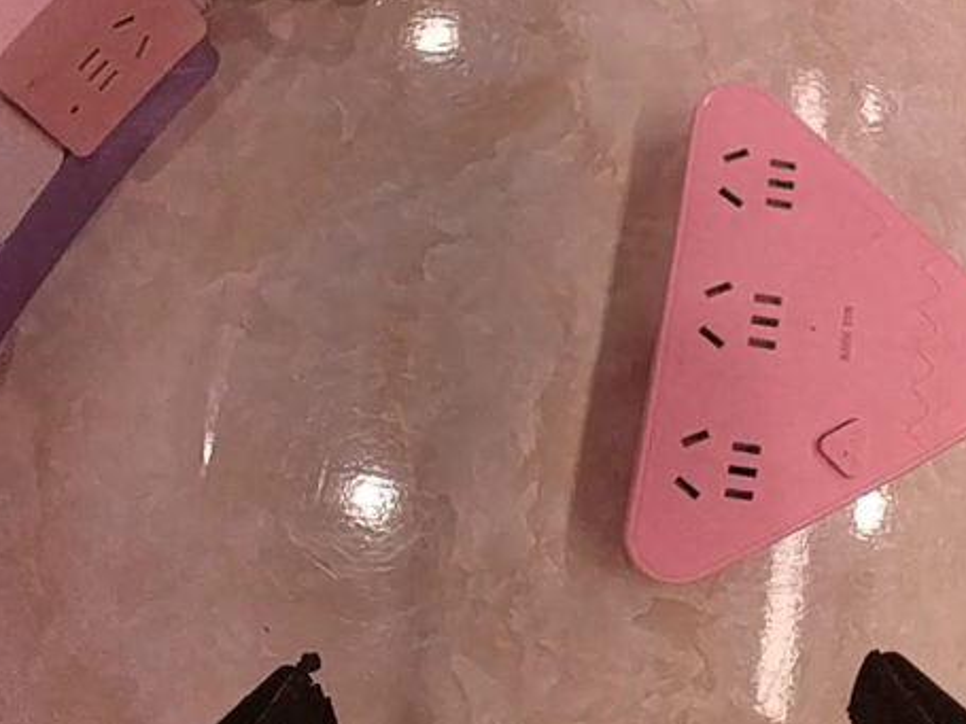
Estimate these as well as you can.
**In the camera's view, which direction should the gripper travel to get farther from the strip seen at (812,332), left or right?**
left

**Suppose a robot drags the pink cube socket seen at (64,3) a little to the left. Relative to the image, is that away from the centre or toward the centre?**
away from the centre

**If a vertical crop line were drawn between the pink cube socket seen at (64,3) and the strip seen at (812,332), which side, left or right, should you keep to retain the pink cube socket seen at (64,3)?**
left

